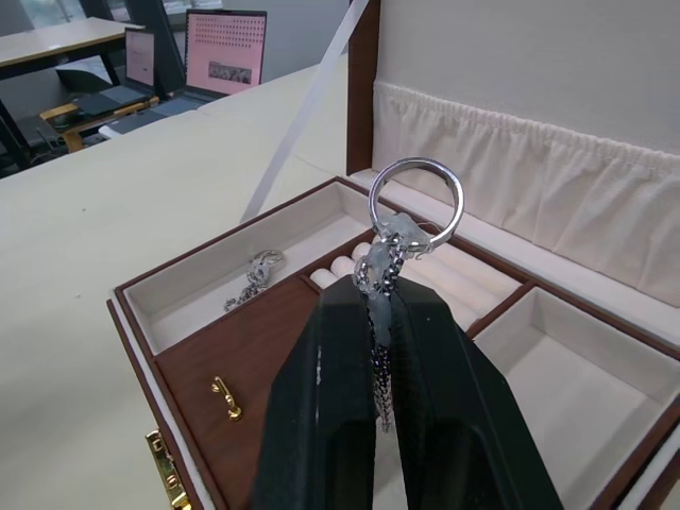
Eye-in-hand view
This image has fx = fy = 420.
which one is more distant point (394, 258) or point (260, 225)
point (260, 225)
Depth of point (524, 311) from the viewer?
roughly 18.6 centimetres
Which sits closer to the camera, point (390, 278) or point (226, 237), in this frame?
point (390, 278)
